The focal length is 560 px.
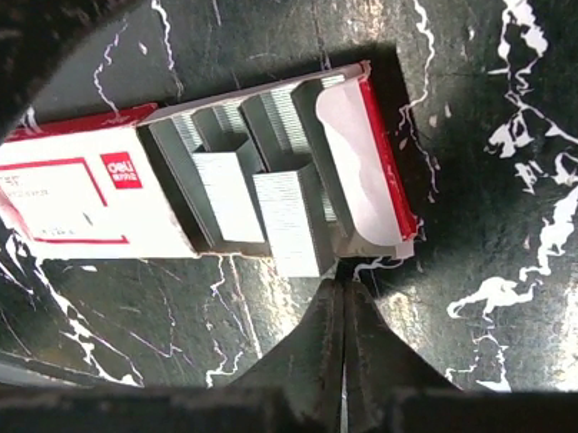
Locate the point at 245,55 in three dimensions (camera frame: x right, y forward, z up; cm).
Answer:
(-0.9, 12.4, 3.5)

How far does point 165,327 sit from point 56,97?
85 millimetres

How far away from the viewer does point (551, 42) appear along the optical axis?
3.71 inches

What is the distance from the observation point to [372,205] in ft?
0.384

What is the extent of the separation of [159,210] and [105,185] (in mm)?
16

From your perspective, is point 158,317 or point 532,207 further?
point 158,317

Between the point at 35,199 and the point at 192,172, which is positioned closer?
the point at 192,172

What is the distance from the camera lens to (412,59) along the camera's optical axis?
0.107 metres

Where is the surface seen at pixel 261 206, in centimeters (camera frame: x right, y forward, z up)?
(-0.6, 13.3, 0.2)

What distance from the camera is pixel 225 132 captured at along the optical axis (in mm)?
131

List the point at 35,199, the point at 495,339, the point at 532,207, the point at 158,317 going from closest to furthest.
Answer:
the point at 532,207, the point at 495,339, the point at 35,199, the point at 158,317

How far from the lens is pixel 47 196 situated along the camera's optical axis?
0.524 ft

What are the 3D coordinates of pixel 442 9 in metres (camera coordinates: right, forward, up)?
(0.028, 0.100, 0.038)

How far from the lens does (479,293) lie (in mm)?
132

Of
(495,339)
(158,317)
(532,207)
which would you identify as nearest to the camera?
(532,207)

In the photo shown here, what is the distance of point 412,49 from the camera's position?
10.6cm

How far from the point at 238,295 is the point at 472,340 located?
0.071m

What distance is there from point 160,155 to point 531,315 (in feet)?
0.319

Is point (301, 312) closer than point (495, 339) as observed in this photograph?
No

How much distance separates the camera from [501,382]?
14.6cm

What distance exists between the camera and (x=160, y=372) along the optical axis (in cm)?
22.0

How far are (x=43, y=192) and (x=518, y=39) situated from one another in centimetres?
12.7
